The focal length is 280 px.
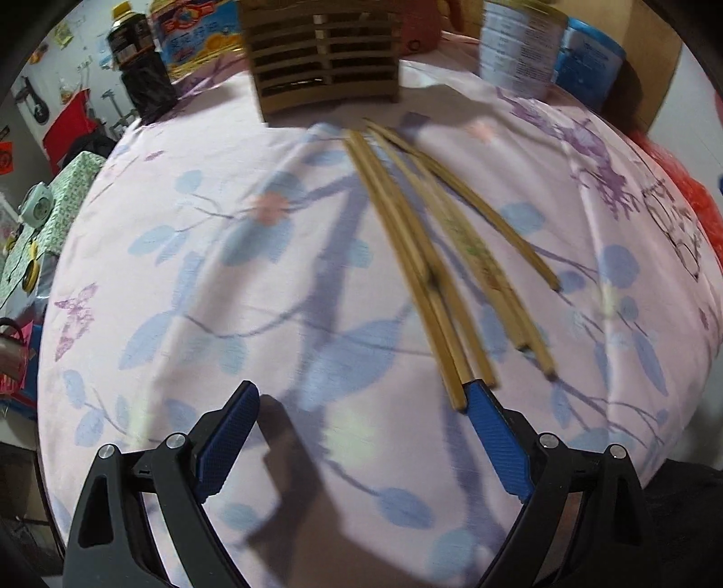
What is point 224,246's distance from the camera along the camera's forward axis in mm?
151

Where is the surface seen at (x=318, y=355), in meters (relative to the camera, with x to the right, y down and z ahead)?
(-0.020, 0.021, 0.125)

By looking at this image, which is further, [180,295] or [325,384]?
[180,295]

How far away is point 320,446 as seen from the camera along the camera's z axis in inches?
4.22

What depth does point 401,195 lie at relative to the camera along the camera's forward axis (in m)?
0.164

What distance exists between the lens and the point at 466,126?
8.15 inches

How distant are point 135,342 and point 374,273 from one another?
0.151 m

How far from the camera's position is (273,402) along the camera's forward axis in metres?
0.115

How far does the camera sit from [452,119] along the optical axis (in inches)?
8.38

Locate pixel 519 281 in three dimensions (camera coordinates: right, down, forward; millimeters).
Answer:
(88, -15, 138)

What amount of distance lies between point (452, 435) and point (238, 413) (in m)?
0.088

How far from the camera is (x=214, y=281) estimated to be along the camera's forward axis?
14.1 cm

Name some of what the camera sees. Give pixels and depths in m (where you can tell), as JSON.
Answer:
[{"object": "slatted wooden utensil holder", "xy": [323, 54]}, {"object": "dark sauce bottle", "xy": [140, 64]}, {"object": "pink flowered cloth", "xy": [204, 272], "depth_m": 0.144}]

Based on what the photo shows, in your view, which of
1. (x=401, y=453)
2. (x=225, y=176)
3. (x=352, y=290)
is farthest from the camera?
(x=225, y=176)

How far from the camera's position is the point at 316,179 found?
17.4 centimetres

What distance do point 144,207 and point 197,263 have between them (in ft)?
0.371

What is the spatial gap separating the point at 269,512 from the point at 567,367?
161 mm

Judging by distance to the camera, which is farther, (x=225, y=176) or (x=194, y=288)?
(x=225, y=176)
